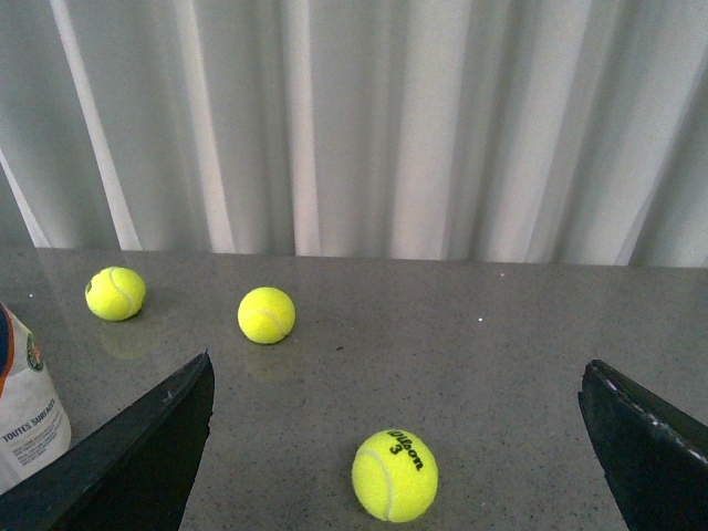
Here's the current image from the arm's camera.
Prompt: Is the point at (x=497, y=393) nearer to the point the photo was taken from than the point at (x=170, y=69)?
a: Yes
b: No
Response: a

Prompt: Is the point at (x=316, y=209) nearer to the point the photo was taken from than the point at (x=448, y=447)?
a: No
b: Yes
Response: a

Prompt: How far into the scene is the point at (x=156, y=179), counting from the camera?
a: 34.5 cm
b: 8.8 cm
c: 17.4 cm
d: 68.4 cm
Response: d

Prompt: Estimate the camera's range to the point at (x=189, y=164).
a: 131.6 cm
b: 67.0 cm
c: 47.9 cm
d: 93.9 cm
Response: b

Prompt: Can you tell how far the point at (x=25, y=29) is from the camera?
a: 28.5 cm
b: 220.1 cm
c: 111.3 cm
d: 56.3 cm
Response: d

